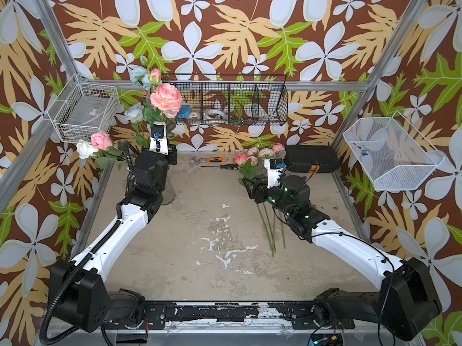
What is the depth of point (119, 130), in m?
1.161
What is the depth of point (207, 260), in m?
0.876
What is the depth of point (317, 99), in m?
1.035
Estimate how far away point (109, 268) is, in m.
0.461
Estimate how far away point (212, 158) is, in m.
1.196
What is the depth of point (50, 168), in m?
0.801
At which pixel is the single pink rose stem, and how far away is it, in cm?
(253, 152), 117.4 cm
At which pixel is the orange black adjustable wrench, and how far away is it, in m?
(194, 160), 1.182 m
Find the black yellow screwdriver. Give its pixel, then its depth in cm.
(235, 166), 114.3 cm
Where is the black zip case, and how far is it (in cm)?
(294, 156), 114.2 cm
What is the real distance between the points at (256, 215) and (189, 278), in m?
0.384
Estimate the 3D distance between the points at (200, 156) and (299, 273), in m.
0.713
